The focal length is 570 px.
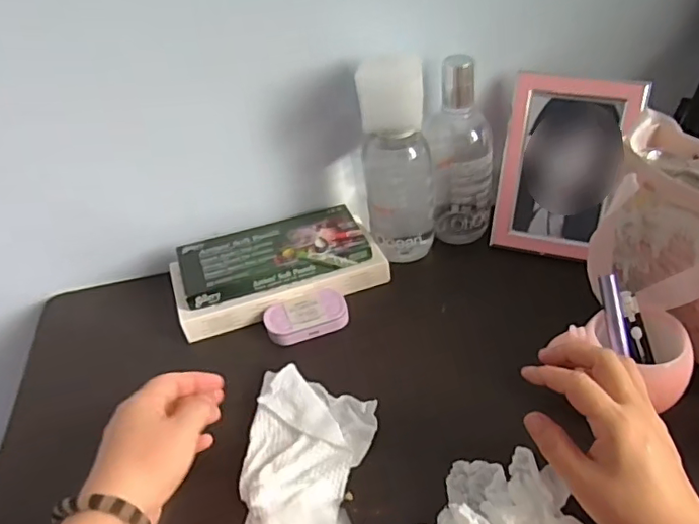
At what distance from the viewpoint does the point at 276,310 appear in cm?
57.7

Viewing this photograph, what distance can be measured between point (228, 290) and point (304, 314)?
78 mm

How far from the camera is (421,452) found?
62.2 cm

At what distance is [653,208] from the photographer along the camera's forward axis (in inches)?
17.86

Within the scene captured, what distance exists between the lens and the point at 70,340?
58.2 cm

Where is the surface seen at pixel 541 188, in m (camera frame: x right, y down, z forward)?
(0.202, -0.076, 0.582)

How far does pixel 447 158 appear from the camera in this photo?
619mm

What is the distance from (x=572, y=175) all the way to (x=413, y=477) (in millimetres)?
370

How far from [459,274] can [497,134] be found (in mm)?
161

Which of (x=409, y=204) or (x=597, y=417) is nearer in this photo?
(x=597, y=417)

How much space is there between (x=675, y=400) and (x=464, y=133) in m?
0.340

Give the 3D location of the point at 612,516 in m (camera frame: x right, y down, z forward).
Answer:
(0.156, 0.151, 0.304)

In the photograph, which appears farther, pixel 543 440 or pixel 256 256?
pixel 256 256

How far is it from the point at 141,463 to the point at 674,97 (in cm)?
62.1

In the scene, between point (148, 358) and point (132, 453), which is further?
point (148, 358)

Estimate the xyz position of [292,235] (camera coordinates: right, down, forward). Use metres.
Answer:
(-0.056, -0.025, 0.625)

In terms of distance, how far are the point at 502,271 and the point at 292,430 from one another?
0.958 feet

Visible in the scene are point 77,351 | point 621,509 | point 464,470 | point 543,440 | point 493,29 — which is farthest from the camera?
point 493,29

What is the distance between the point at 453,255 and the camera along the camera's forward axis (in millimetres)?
650

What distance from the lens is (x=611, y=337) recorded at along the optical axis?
43.0 cm

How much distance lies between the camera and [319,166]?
649 mm

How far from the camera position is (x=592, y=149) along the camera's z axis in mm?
541

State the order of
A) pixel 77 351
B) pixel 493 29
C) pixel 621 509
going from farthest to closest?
pixel 493 29 > pixel 77 351 > pixel 621 509
